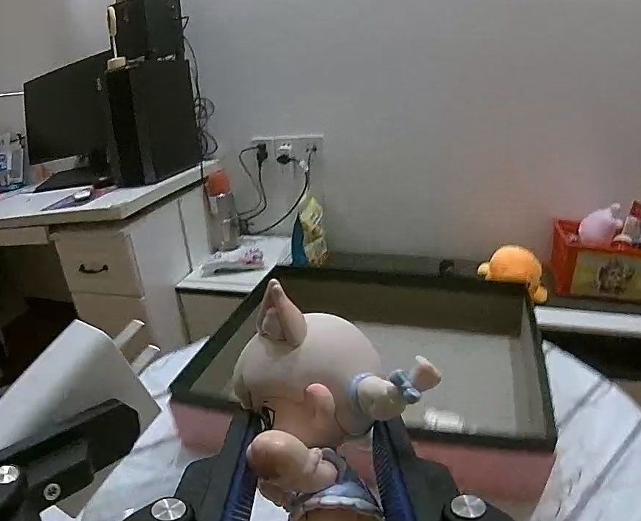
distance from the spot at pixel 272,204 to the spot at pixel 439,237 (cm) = 55.7
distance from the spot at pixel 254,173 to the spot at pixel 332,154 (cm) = 27.3
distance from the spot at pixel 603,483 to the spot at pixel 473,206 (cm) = 116.9
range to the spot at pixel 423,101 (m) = 1.268
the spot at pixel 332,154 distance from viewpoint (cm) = 141.5
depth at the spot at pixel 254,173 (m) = 1.496
